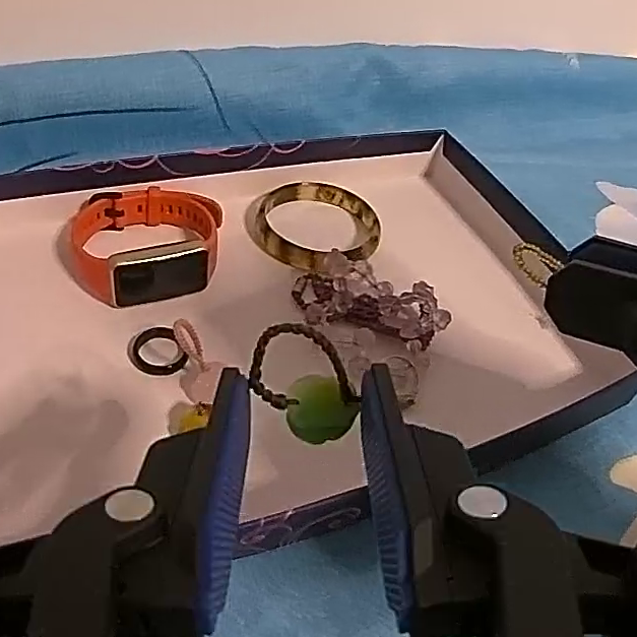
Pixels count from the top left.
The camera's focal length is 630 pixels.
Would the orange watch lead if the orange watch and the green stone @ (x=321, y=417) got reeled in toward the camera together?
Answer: no
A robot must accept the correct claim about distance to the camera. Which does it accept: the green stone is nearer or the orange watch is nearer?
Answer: the green stone is nearer
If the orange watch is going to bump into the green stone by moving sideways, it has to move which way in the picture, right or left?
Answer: right
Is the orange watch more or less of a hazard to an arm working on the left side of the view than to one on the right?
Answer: more
